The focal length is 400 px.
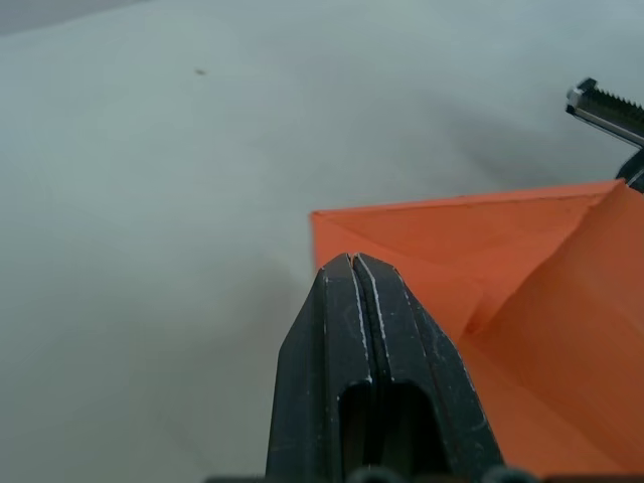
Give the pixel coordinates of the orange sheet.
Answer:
(523, 262)

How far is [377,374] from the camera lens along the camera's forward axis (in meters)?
0.06

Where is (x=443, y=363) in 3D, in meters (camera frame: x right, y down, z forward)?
(0.019, 0.020, 0.063)

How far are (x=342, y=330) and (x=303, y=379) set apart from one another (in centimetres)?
1.0

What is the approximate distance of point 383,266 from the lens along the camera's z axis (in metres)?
0.08

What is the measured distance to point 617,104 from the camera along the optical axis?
0.17 meters

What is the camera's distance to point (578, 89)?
174 mm

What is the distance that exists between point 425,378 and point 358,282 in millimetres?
23

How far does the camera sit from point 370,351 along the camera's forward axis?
0.06m

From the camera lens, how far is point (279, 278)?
13.7 centimetres

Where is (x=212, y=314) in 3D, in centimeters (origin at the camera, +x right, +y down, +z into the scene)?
(-3.5, 2.3, 12.4)

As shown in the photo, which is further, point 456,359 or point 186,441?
point 186,441

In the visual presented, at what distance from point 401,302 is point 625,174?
0.11 m

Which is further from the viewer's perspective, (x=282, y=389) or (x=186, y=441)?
(x=186, y=441)

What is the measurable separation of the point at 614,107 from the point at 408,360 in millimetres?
170

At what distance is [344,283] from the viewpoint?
74 millimetres

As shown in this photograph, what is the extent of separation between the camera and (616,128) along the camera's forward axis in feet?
0.54
